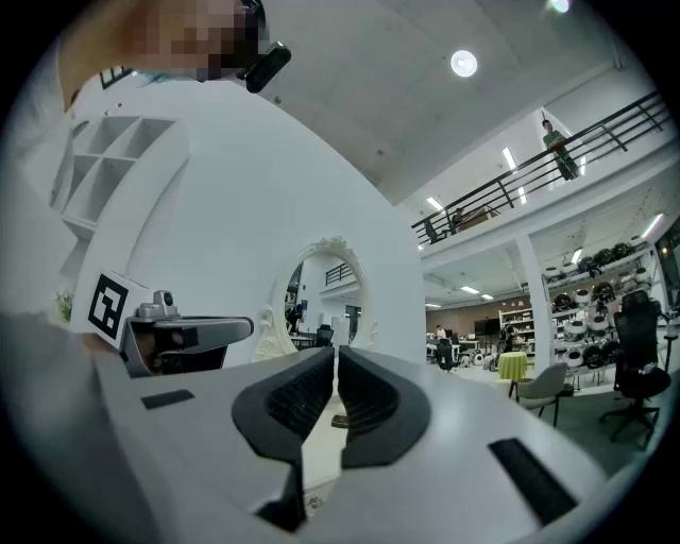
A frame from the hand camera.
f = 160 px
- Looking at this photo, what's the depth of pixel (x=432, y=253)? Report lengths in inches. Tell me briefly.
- From the lens, pixel (x=432, y=253) is about 123.0in away.
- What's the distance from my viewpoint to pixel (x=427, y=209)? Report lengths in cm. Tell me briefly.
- The estimated depth of pixel (x=427, y=209) from the camera is 462.6cm.
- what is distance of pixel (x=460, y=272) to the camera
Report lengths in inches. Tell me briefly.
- Pixel (x=460, y=272) lies at roughly 126.7in from the camera.
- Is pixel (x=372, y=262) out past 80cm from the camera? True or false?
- true
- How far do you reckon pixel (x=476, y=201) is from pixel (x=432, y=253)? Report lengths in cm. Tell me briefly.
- Pixel (x=432, y=253) lies at a distance from pixel (x=476, y=201) of about 143.4cm.
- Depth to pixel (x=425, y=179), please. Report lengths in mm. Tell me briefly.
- The estimated depth of pixel (x=425, y=179) from the camera is 3710mm.
